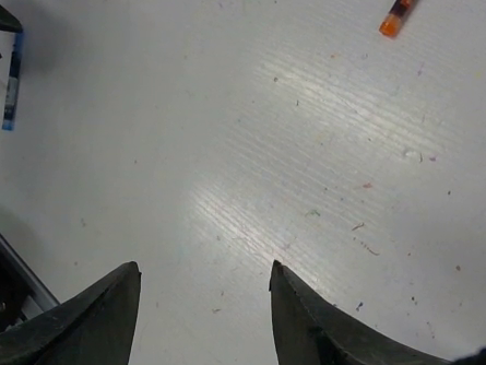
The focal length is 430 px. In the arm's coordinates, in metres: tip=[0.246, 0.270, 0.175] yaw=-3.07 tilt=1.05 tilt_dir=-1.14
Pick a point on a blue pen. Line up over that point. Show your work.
Blue pen: pixel (14, 74)
Spot straight below the gripper: (339, 262)
Gap right in the picture: about -0.349 m
Gap up in the picture: about 0.200 m
Picture right, in the arm's axes = (cos(yaw), sin(yaw)) = (cos(-3.07), sin(-3.07)) = (-0.997, -0.072)
Picture up, in the arm's axes = (-sin(yaw), cos(yaw)) = (0.072, -0.997)
Move = gap right * picture right + gap up * picture up = -0.349 * (-0.997, -0.072) + 0.200 * (0.072, -0.997) = (0.362, -0.174) m
Goal = tip + move = (0.246, 0.270) + (0.362, -0.174) = (0.608, 0.096) m
Length of the move = sqrt(0.362^2 + (-0.174)^2) = 0.402 m
Lined up to begin with (within 0.02 m)? 0.402 >= 0.02, so no
